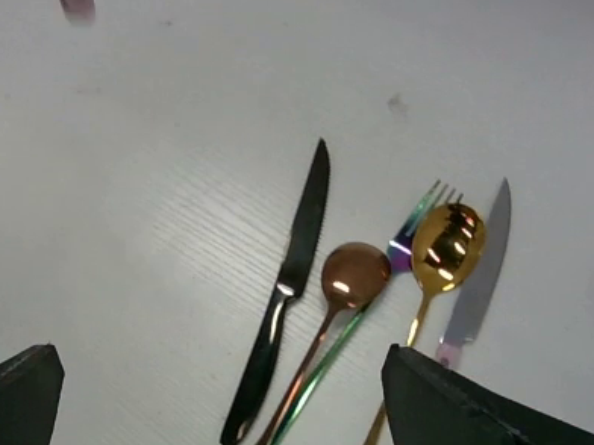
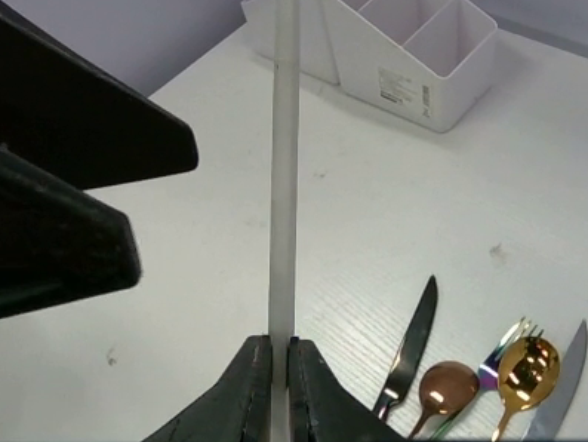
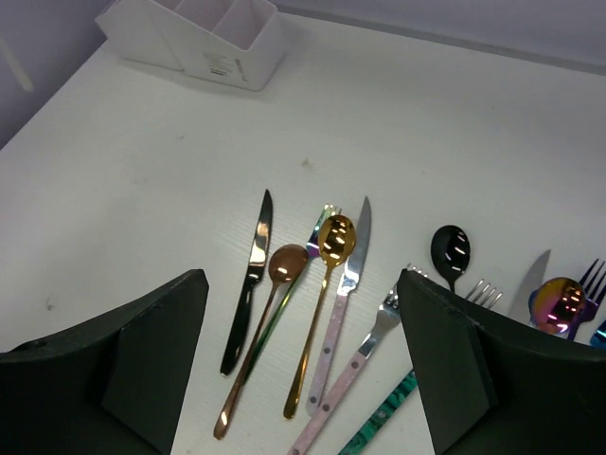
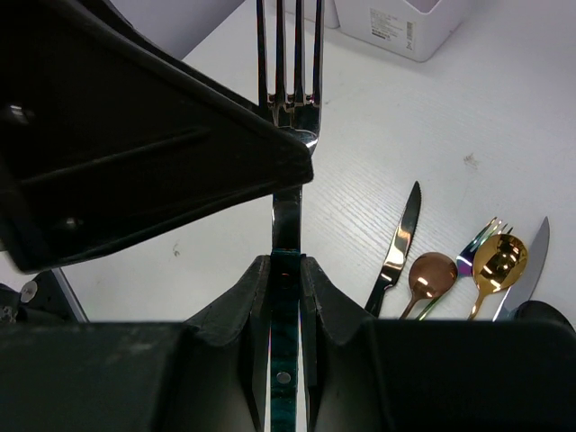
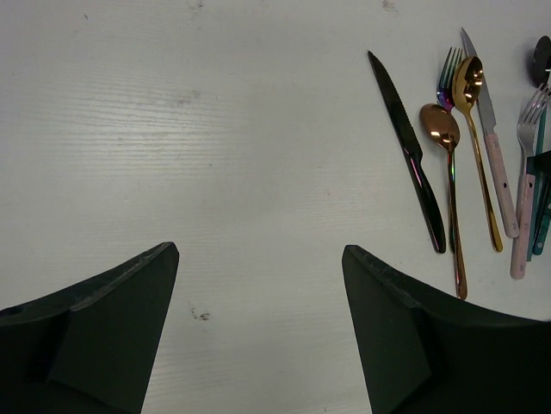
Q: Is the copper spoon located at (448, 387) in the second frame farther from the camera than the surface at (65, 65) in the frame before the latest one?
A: Yes.
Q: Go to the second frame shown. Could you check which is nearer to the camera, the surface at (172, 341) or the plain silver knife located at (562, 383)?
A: The plain silver knife located at (562, 383).
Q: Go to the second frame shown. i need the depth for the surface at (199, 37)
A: Approx. 0.815 m.
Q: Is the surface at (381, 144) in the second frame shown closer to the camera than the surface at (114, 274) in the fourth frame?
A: No.
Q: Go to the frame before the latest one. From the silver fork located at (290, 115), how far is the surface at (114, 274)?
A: Approx. 0.406 m.
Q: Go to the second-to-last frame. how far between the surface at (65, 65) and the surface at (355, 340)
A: Approx. 0.092 m.
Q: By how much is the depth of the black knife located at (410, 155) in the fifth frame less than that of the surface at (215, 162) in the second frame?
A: 0.316 m.
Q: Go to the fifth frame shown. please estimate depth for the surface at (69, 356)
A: Approx. 0.072 m.
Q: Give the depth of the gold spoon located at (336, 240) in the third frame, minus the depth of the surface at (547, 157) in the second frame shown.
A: -0.164 m.
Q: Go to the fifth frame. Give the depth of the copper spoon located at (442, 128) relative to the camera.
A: Approx. 0.337 m.
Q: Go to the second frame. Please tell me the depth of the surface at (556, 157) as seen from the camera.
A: Approx. 0.555 m.
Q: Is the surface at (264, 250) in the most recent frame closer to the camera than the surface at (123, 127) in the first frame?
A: Yes.
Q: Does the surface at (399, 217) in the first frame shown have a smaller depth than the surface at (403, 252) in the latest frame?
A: No.
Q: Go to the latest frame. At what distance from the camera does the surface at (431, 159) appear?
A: Approx. 0.346 m.
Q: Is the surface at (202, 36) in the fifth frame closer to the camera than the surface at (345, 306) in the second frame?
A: Yes.
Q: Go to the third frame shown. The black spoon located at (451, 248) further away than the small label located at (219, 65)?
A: No.
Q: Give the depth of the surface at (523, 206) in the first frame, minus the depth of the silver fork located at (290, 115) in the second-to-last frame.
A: 0.264 m.
